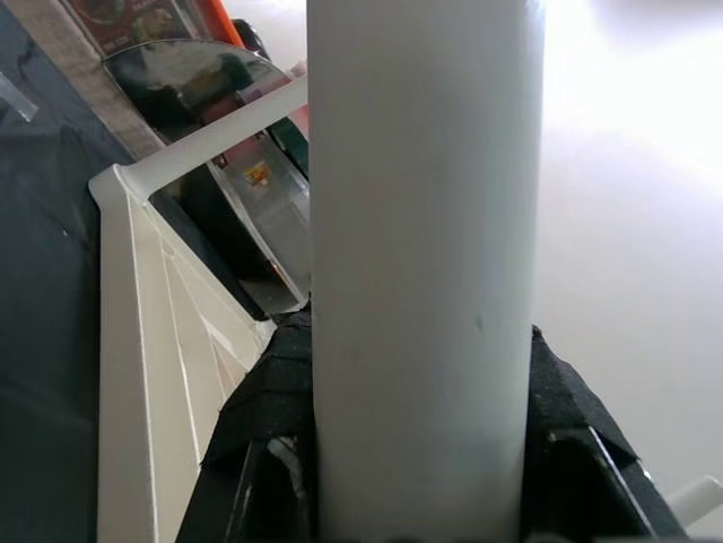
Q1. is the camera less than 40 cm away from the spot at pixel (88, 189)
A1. No.

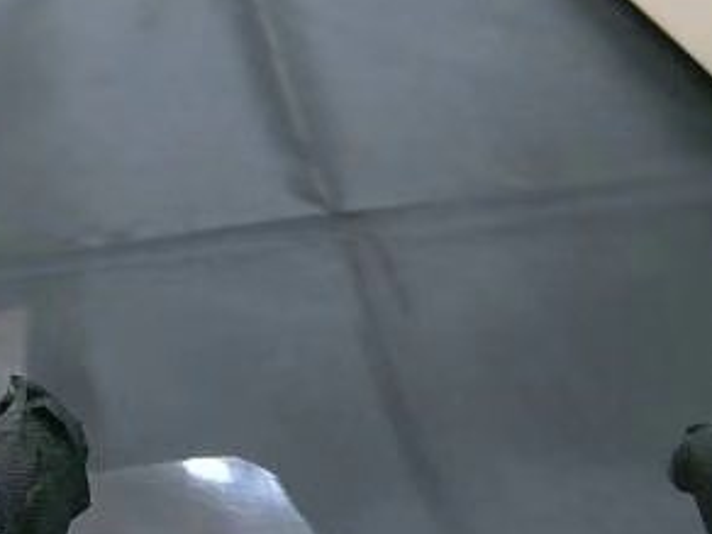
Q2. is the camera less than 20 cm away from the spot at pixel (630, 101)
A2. No.

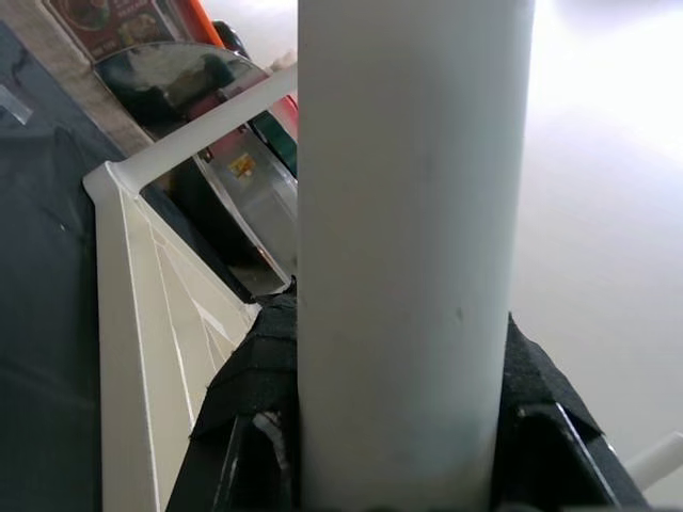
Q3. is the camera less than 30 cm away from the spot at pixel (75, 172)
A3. No.

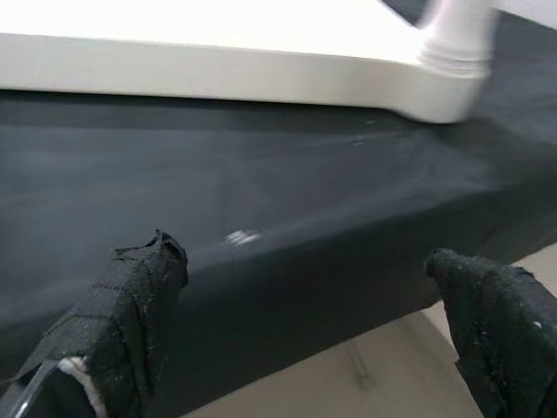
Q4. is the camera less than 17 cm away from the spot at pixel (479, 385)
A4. Yes.

